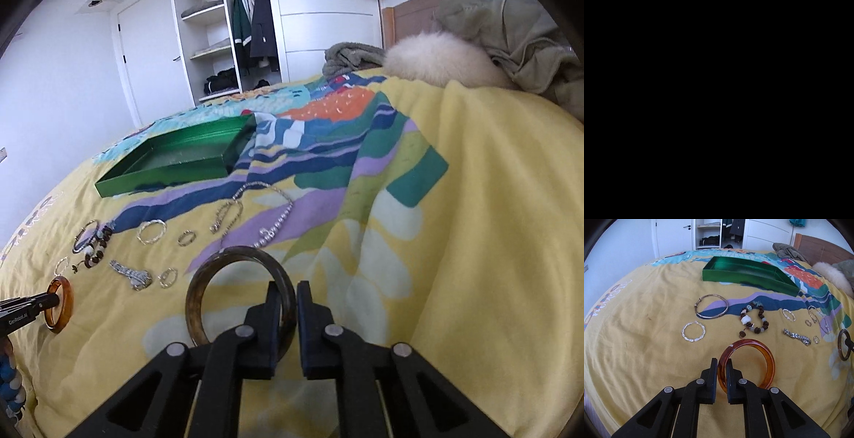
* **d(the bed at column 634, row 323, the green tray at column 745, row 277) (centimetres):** 29.4
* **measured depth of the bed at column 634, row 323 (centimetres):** 16.3
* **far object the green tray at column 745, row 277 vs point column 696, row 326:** green tray at column 745, row 277
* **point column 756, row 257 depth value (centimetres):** 54.8
